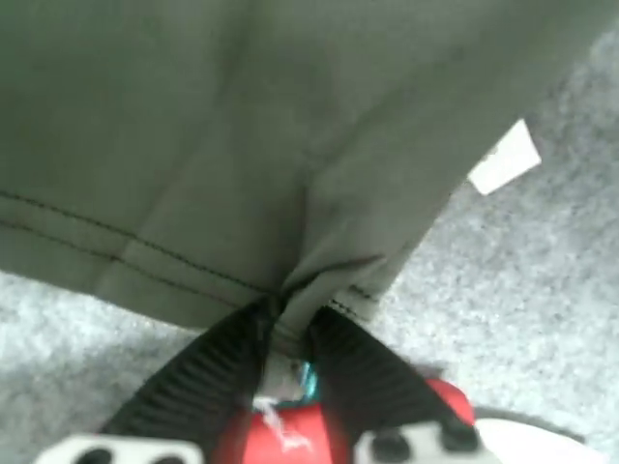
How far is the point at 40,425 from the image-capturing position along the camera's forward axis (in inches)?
5.14

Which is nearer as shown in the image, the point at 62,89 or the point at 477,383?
the point at 62,89

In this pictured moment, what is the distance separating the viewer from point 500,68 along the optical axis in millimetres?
99

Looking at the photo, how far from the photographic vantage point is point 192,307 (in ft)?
0.388

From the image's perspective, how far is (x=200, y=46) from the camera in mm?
91

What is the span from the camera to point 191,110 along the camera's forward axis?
0.318 feet

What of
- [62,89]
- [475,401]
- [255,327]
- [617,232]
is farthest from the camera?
[475,401]

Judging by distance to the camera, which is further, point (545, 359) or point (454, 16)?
point (545, 359)

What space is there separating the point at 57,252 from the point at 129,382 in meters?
0.048

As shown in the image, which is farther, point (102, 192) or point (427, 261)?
point (427, 261)

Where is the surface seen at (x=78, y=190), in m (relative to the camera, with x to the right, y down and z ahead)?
(-0.053, -0.010, 0.101)

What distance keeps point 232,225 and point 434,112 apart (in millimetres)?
56

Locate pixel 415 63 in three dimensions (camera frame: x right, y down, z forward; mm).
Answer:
(24, -38, 99)

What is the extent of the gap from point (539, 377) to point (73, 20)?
0.583 ft

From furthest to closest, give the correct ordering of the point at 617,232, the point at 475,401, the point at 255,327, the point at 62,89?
1. the point at 475,401
2. the point at 617,232
3. the point at 255,327
4. the point at 62,89

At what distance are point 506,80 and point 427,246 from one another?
0.049m

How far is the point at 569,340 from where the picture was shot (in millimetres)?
155

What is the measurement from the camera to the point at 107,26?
8.7cm

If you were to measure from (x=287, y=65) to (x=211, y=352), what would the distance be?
67 mm

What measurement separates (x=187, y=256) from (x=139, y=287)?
1.5 cm

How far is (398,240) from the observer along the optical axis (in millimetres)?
113

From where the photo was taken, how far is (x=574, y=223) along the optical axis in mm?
135

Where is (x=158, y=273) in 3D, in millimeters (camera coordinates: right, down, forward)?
(-39, 10, 112)
